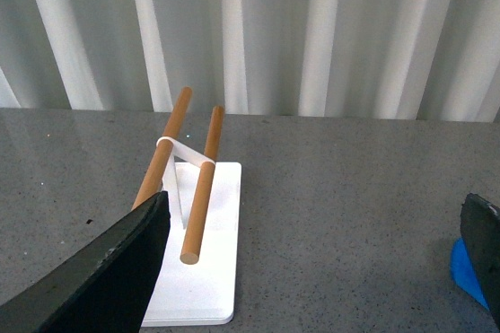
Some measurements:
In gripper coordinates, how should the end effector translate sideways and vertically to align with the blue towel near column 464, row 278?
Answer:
The gripper should go 0.188 meters right and 0.255 meters down.
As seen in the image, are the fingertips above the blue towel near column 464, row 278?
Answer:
Yes.
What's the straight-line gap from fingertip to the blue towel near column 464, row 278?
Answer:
Around 0.360 meters to the blue towel.
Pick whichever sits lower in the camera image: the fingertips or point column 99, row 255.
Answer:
Point column 99, row 255 is lower in the camera image.
